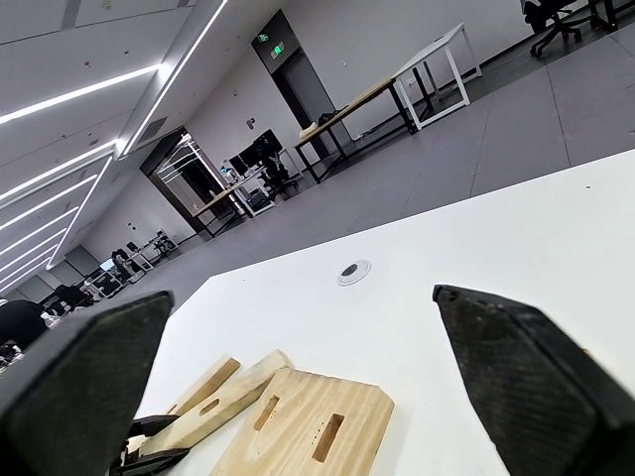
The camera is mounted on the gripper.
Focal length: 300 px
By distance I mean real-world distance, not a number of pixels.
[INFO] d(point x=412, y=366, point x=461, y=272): 4.5 inches.
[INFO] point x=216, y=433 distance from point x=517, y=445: 14.0 inches.
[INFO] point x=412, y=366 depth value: 9.9 inches.
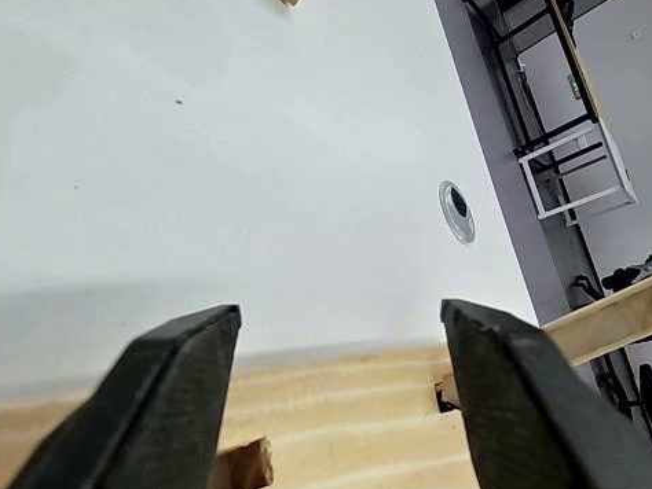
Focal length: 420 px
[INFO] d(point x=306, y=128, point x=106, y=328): 5.6 inches.
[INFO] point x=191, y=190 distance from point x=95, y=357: 2.7 inches.
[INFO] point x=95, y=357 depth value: 4.6 inches.
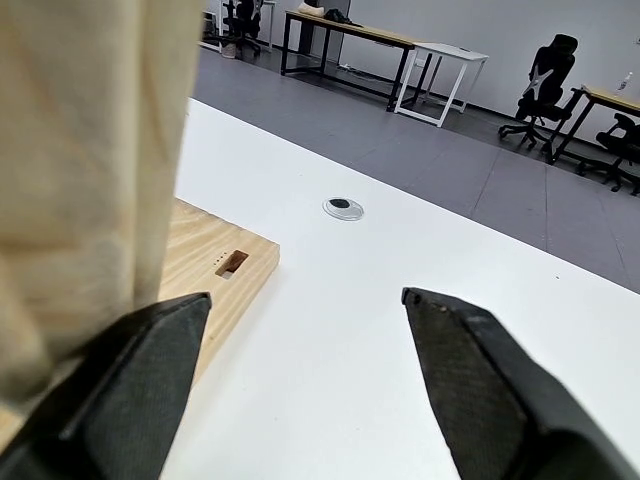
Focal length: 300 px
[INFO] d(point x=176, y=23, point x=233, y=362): 7.4 inches.
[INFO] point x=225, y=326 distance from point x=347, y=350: 3.5 inches.
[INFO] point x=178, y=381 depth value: 3.1 inches.
